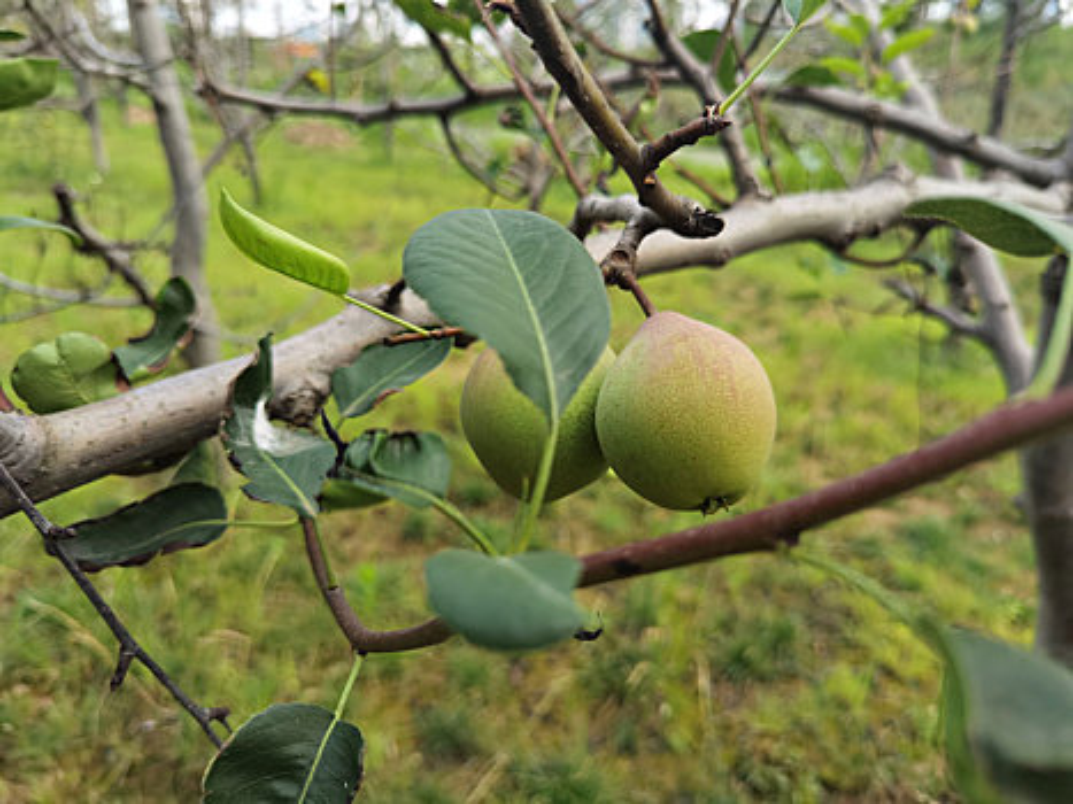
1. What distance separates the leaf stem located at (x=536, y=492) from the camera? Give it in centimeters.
24.8 centimeters
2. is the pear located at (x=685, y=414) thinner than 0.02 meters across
no
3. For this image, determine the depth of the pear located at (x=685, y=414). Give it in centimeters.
31.1 centimeters
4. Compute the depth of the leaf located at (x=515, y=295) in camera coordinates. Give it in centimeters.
27.6 centimeters
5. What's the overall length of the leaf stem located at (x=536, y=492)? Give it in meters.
0.034 meters
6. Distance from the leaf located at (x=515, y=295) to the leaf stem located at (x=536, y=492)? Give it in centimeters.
6.0 centimeters
